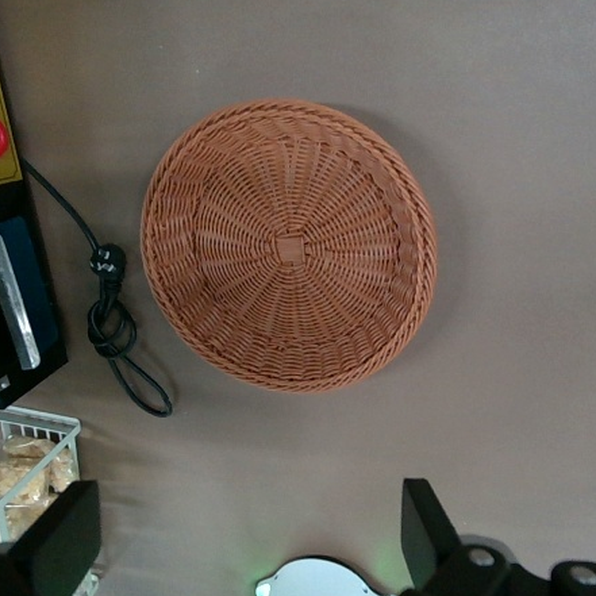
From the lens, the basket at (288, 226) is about 21 in away.
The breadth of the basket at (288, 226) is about 11 in.
